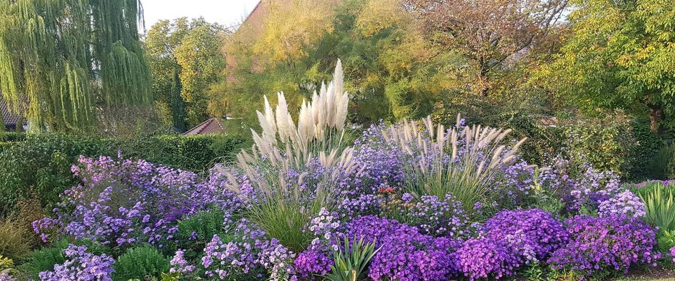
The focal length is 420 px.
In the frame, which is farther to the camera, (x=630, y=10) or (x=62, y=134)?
(x=630, y=10)

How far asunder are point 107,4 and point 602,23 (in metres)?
14.6

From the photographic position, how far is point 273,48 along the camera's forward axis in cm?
1065

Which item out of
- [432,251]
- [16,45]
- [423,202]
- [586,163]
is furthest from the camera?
[16,45]

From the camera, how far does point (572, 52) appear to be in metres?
12.3

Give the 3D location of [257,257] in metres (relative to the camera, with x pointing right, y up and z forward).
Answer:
(-0.69, -1.01, 3.62)

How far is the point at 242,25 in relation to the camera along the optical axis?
11.8 metres

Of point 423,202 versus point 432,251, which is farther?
point 423,202

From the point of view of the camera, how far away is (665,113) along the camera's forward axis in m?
11.7

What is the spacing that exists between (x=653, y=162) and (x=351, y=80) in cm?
794

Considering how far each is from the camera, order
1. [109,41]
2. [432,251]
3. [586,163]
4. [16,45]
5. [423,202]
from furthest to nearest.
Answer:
[109,41]
[16,45]
[586,163]
[423,202]
[432,251]

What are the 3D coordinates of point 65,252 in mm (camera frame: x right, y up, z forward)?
(-2218, -915, 3414)

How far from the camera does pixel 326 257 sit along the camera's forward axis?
3.49 m

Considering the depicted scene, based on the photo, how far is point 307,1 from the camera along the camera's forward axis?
1106 cm

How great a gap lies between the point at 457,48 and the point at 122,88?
11274mm

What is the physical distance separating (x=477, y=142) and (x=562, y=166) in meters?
2.78

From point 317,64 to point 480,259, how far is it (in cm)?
778

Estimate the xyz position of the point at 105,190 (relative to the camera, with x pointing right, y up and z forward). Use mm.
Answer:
(-2384, -517, 4301)

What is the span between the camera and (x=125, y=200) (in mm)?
4559

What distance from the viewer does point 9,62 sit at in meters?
10.7

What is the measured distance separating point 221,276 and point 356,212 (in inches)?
64.2

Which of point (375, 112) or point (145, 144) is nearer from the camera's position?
point (145, 144)

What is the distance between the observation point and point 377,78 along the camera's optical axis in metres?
10.4
